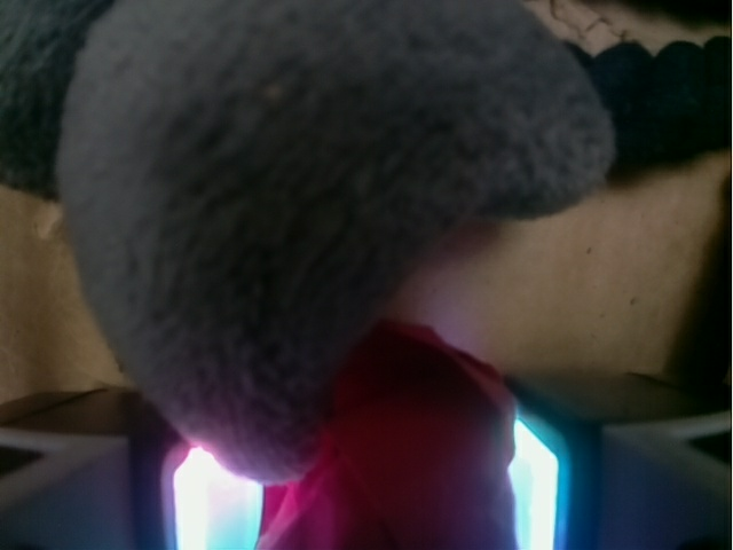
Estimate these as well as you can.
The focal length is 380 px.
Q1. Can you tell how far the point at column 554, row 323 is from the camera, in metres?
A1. 0.069 m, roughly.

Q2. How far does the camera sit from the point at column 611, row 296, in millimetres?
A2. Around 69 mm.

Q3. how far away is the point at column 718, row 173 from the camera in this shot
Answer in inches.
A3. 2.5 in, roughly.

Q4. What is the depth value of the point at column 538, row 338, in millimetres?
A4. Its depth is about 70 mm.

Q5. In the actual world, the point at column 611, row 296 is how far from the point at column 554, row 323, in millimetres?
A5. roughly 12 mm

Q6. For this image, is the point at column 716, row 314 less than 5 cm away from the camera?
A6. no

